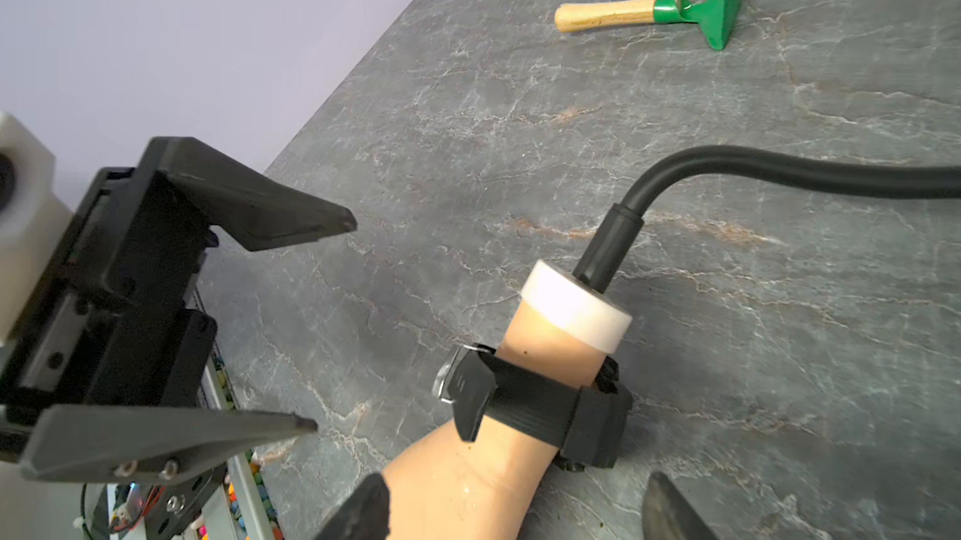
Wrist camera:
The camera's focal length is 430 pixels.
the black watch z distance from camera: 17.0 cm
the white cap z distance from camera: 17.4 cm
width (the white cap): 1.9 cm
